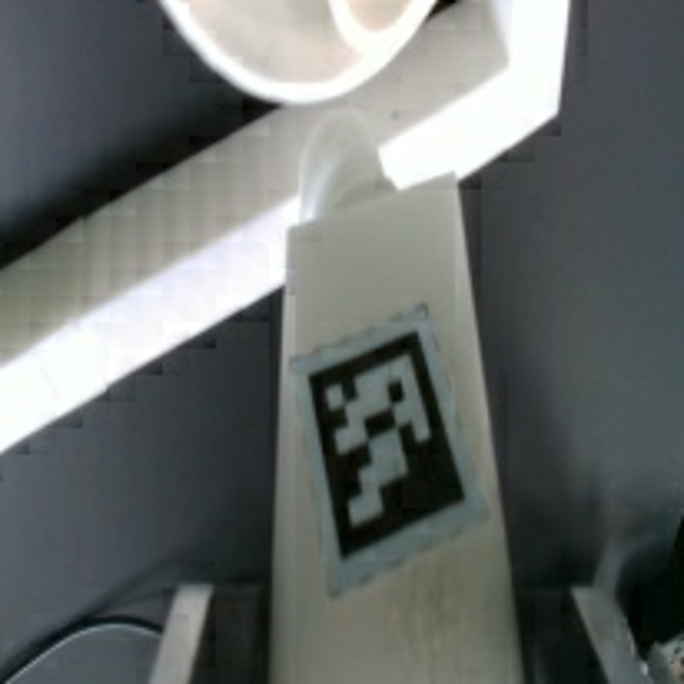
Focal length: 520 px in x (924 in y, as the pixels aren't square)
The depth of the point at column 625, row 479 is 0.398 m.
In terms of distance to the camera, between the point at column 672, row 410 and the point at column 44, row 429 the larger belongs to the point at column 672, row 410.
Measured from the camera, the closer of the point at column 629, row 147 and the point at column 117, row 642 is the point at column 629, row 147.
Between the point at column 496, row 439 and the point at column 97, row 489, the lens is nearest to the point at column 97, row 489.
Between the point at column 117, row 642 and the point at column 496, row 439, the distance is 0.242 m.
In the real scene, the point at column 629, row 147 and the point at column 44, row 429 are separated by 0.279 m, point to point.
